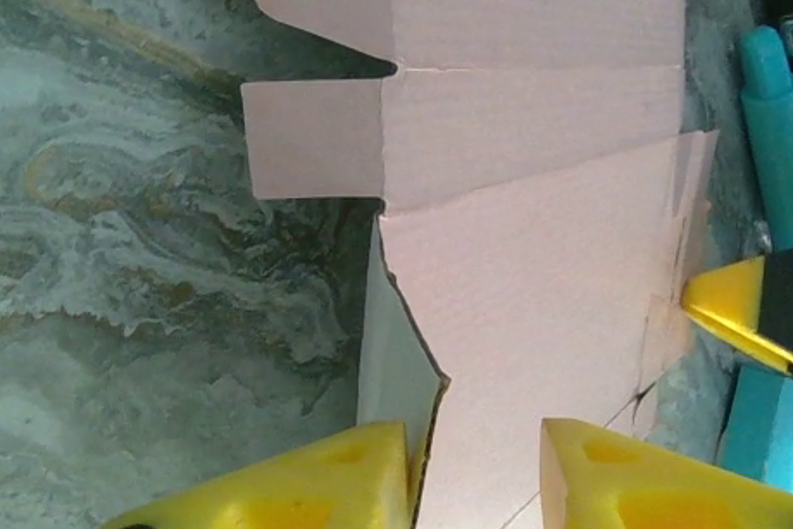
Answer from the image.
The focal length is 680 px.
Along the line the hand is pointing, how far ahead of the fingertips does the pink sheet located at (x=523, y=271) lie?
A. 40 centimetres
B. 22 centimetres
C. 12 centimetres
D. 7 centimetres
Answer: C
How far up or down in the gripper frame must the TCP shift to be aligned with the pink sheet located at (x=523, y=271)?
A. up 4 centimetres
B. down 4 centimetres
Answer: B
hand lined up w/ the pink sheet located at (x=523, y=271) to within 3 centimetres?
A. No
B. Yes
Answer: A
